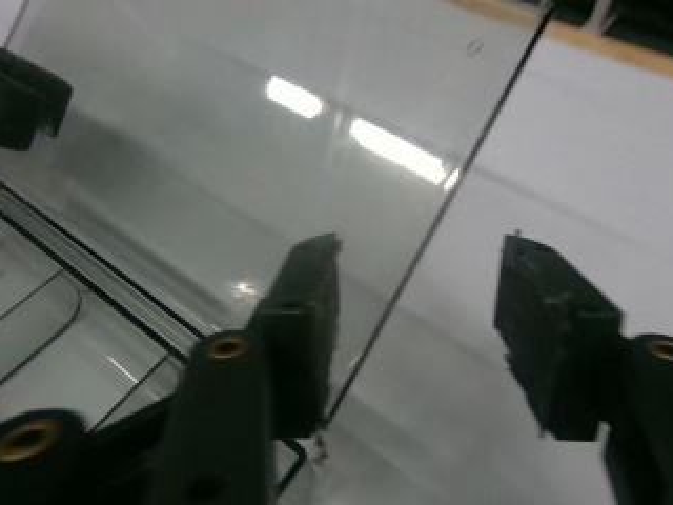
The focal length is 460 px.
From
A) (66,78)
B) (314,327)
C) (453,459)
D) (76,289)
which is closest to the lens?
(314,327)

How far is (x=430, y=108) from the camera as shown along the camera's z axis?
10.19 inches

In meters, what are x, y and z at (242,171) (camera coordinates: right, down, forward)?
(-0.047, -0.041, 0.238)

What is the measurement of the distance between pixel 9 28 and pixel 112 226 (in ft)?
0.703

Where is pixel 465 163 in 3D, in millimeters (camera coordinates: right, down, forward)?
(67, -46, 232)

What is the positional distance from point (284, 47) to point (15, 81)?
16.8 centimetres

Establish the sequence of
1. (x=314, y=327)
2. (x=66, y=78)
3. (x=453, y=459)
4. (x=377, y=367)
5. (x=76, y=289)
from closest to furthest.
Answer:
1. (x=314, y=327)
2. (x=453, y=459)
3. (x=377, y=367)
4. (x=76, y=289)
5. (x=66, y=78)

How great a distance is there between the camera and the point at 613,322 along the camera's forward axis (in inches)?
2.69

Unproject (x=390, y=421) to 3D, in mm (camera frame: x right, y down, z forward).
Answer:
(19, 60, 161)

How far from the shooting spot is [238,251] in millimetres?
209

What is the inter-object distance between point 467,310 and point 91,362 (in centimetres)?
14.8

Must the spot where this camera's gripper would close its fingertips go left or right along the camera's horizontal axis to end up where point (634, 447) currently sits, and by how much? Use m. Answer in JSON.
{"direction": "right", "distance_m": 0.022}

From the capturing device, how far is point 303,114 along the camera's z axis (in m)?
0.261

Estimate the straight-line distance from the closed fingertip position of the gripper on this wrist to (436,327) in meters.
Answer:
0.077

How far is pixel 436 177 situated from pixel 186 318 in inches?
5.27

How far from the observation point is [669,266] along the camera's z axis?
0.189 meters

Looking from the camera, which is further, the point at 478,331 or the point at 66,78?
the point at 66,78

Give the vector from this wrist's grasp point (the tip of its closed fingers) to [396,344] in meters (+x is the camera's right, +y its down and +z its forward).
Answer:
(0.006, 0.029, 0.067)

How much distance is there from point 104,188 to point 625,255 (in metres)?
0.250

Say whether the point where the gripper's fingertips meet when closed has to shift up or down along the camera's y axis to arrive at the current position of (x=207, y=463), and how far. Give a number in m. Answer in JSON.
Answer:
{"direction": "down", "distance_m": 0.018}

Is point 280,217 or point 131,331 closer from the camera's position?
point 131,331

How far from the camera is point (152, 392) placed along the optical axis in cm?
17.2

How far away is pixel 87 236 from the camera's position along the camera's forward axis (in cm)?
21.9

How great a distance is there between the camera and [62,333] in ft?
0.623

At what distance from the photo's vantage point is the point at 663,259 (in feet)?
0.626

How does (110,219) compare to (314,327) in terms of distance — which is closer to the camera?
(314,327)

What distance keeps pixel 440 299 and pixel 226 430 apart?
0.463 feet
